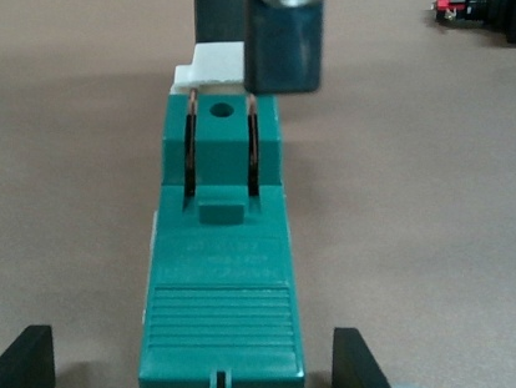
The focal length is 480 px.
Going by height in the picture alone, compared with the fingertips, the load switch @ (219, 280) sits higher.
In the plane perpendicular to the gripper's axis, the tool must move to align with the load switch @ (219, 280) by 0.009 m to the right and 0.034 m up.
